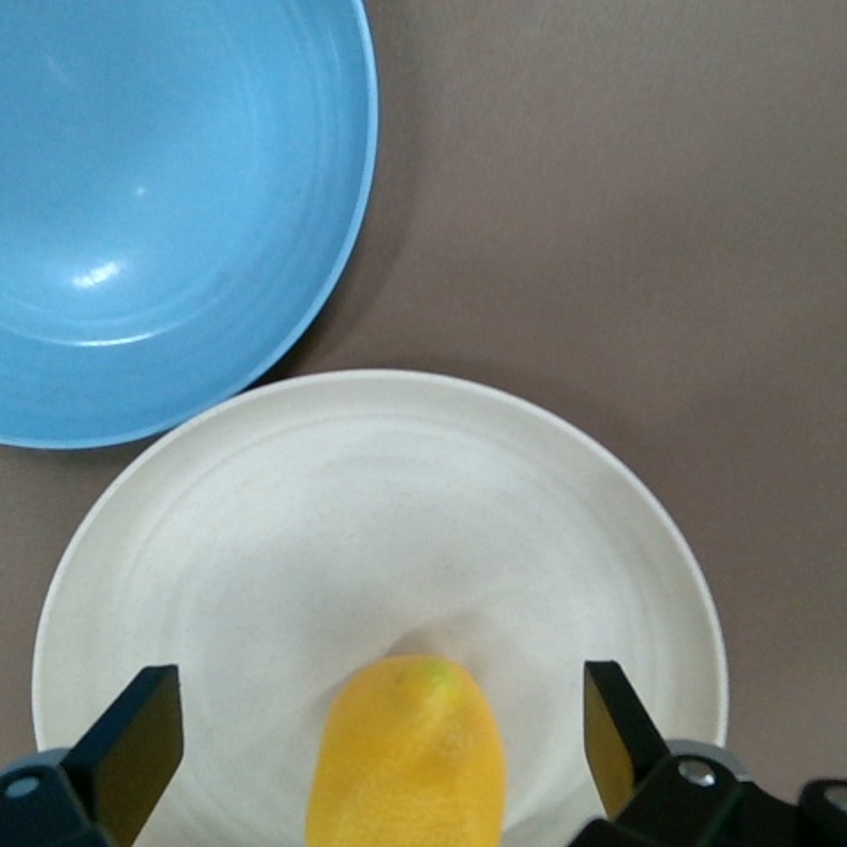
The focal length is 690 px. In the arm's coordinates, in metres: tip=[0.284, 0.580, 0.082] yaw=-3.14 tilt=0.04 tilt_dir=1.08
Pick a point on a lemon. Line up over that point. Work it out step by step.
Lemon: at (408, 750)
Where the gripper would land: (398, 570)
Gap right in the picture: about 0.005 m
Gap up in the picture: about -0.031 m
Picture right, in the arm's axes = (cos(yaw), sin(yaw)) = (cos(-3.14), sin(-3.14)) = (-1.000, -0.002)
Picture up, in the arm's axes = (-sin(yaw), cos(yaw)) = (0.002, -1.000)
Move = gap right * picture right + gap up * picture up = 0.005 * (-1.000, -0.002) + (-0.031) * (0.002, -1.000) = (-0.005, 0.031) m
Target = tip + move = (0.284, 0.580) + (-0.005, 0.031) = (0.279, 0.611) m
Distance to move = sqrt((-0.005)^2 + 0.031^2) = 0.031 m
Lined up already (within 0.02 m)? 0.031 >= 0.02, so no
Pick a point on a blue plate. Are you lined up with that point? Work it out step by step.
Blue plate: at (90, 194)
Where the gripper would land: (398, 570)
Gap right in the picture: about -0.096 m
Gap up in the picture: about 0.125 m
Picture right, in the arm's axes = (cos(yaw), sin(yaw)) = (cos(-3.14), sin(-3.14)) = (-1.000, -0.002)
Picture up, in the arm's axes = (-sin(yaw), cos(yaw)) = (0.002, -1.000)
Move = gap right * picture right + gap up * picture up = -0.096 * (-1.000, -0.002) + 0.125 * (0.002, -1.000) = (0.096, -0.125) m
Target = tip + move = (0.284, 0.580) + (0.096, -0.125) = (0.380, 0.455) m
Distance to move = sqrt(0.096^2 + (-0.125)^2) = 0.158 m
Lined up (within 0.02 m)? 0.158 >= 0.02, so no
